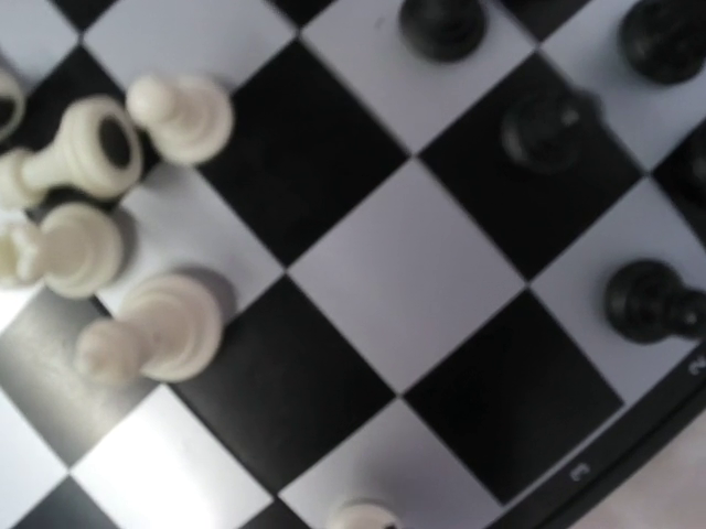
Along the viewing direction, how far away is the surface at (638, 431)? It's 0.102 m away.
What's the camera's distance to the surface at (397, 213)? Somewhere near 0.101 m.
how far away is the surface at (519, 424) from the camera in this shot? Roughly 0.103 m from the viewpoint.
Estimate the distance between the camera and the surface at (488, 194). It's roughly 0.100 m from the lens.
